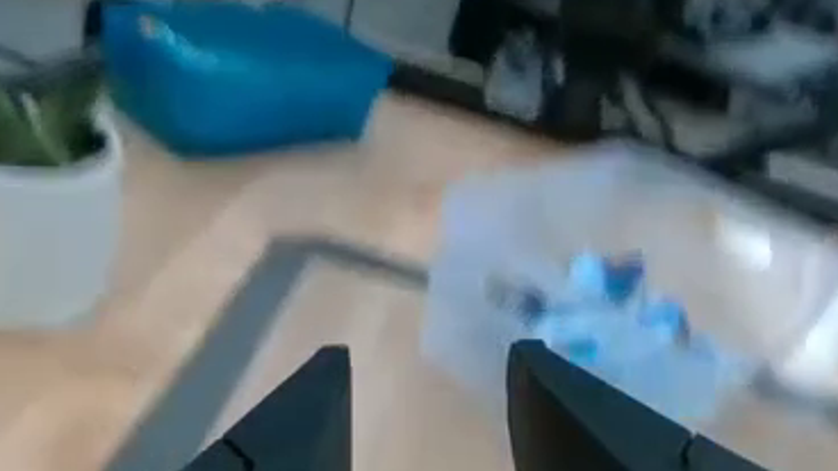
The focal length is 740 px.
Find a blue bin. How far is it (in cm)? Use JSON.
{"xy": [237, 78], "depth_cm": 46.6}
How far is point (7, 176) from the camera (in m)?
0.28
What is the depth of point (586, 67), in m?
0.66
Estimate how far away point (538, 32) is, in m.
0.68
